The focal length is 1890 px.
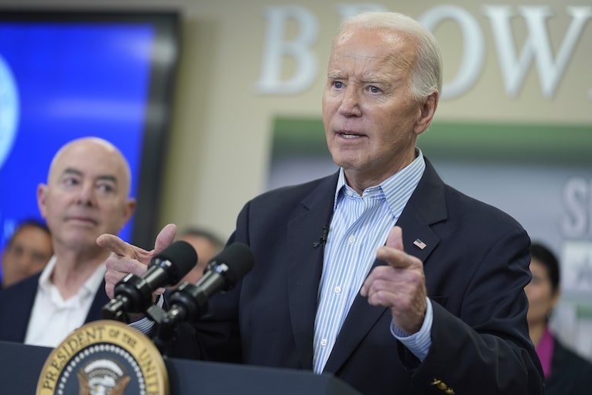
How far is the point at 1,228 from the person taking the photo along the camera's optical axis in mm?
11267

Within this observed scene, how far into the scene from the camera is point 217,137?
11.2 m

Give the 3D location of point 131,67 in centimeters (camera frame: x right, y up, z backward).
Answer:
(-98, 77, -1123)

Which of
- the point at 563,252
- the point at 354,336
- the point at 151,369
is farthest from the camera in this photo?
the point at 563,252

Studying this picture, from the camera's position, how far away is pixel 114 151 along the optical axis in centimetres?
733

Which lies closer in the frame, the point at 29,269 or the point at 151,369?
the point at 151,369

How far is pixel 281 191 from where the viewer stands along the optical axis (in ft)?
17.4

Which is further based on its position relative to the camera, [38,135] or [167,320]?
[38,135]

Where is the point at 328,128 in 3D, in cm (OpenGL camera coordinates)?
(8, 17, -479)

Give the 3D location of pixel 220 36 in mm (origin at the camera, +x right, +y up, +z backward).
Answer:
(-450, 963, -11314)

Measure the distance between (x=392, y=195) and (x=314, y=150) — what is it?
593 cm

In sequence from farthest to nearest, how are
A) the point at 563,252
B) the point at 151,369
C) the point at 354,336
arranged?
the point at 563,252
the point at 354,336
the point at 151,369

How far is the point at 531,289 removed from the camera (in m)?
9.10

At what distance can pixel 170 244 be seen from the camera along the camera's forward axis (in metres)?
3.96

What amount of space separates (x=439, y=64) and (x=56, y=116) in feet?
21.6

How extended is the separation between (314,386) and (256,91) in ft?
26.2

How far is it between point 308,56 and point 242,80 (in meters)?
0.50

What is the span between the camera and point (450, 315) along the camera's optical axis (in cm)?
386

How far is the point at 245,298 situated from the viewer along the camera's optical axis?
15.7 feet

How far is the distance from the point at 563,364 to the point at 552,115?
1.83 meters

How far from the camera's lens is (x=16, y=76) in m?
11.6

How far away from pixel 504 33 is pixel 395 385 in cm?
620

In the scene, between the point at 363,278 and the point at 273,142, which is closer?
the point at 363,278
